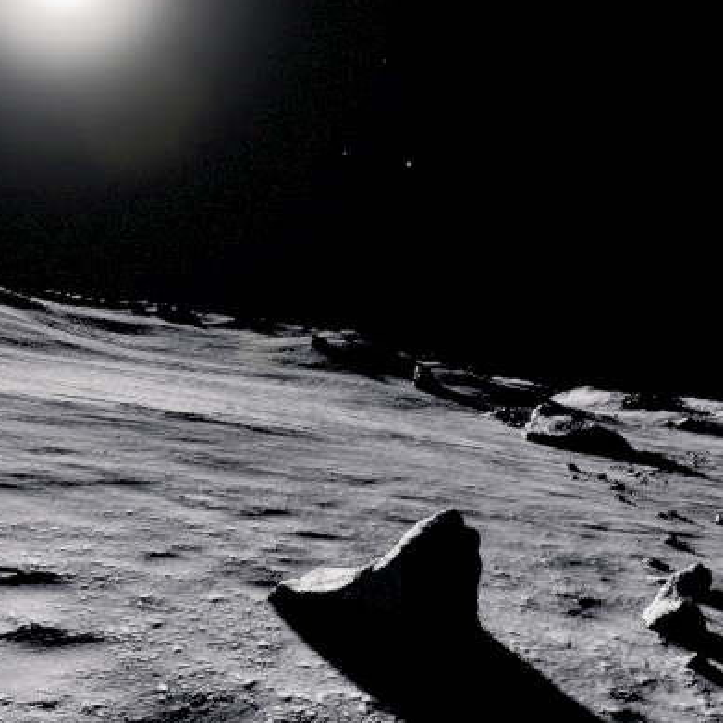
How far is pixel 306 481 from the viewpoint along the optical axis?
10825mm

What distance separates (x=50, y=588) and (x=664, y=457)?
134ft

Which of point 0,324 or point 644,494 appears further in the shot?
point 0,324

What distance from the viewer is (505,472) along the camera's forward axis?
696 inches

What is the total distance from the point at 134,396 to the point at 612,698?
1883 cm

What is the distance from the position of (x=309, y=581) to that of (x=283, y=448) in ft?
32.1

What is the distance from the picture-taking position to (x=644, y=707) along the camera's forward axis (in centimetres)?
421

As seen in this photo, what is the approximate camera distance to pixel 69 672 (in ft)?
9.97

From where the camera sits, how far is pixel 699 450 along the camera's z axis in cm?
5185

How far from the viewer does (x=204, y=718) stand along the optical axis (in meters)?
2.88

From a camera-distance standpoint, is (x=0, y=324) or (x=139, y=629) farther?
(x=0, y=324)

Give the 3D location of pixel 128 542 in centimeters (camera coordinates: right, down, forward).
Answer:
(-235, 183, 557)

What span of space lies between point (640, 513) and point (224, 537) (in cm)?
1158

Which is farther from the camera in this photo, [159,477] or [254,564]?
[159,477]

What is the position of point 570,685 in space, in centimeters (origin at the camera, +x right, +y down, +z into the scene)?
(159, 248, 433)

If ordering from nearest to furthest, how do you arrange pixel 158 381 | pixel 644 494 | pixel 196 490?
pixel 196 490
pixel 644 494
pixel 158 381

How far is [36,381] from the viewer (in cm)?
1934

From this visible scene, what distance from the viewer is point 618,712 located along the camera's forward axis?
403 centimetres

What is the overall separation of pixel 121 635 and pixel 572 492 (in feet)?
46.7

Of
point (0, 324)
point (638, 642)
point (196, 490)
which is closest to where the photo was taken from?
point (638, 642)

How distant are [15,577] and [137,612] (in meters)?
1.06

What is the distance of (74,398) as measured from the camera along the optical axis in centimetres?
1691

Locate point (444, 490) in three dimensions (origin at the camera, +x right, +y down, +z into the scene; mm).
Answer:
(1747, 2843, 12594)
